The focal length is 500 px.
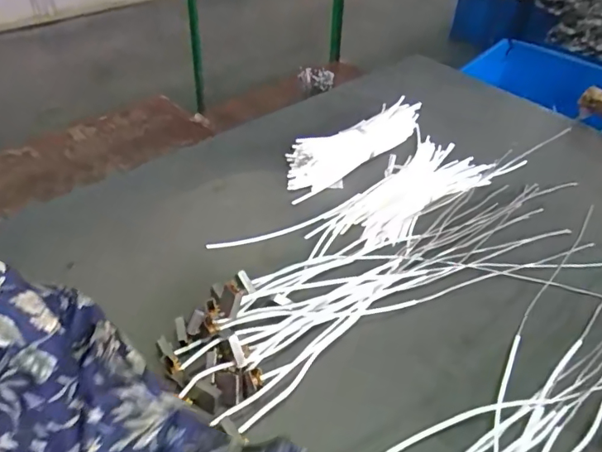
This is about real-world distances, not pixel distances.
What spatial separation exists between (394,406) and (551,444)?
15.0 centimetres

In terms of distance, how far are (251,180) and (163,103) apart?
1.598 m

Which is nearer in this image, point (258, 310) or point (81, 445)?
point (81, 445)

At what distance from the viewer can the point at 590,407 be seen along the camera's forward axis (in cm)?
50.8

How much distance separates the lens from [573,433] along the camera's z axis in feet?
1.609

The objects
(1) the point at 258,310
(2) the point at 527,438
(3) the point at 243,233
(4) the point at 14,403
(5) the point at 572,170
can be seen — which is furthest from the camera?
(5) the point at 572,170

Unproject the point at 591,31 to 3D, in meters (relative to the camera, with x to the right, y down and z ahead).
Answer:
(1.281, -0.858, 2.216)

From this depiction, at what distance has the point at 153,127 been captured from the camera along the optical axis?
2.062m

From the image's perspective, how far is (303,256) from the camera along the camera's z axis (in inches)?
27.96

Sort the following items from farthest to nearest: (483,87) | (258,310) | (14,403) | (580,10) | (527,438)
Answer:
(580,10) > (483,87) > (258,310) > (527,438) > (14,403)

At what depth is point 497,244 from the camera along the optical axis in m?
0.708

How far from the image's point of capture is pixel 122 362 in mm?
331

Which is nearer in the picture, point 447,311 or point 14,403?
point 14,403

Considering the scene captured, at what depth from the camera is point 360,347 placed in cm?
57.2

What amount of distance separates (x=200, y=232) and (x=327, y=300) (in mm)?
234

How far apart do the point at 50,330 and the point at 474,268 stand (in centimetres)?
53.7

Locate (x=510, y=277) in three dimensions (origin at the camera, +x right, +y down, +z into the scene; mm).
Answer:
(276, 68, 663)

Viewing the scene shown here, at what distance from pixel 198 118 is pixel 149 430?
1.963 m

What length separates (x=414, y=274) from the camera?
644 mm

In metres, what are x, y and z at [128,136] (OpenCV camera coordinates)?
(-0.694, -0.361, 2.023)

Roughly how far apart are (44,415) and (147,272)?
42.0 cm

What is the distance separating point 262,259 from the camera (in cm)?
70.0

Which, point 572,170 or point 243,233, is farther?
point 572,170
